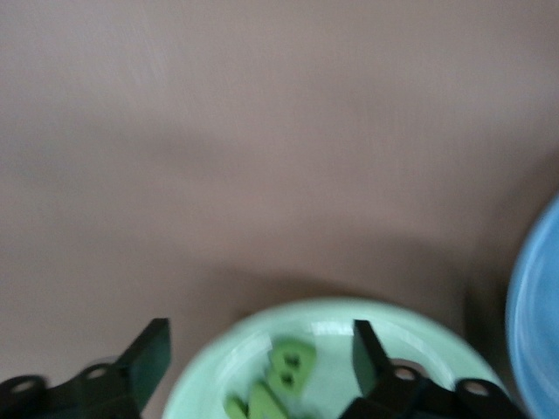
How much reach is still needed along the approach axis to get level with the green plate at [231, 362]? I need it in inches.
1.0
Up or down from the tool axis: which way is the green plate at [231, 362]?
down
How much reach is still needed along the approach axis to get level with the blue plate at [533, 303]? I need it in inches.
0.5
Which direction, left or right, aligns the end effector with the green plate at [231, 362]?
left
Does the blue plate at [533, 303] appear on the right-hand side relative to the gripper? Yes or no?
Yes.
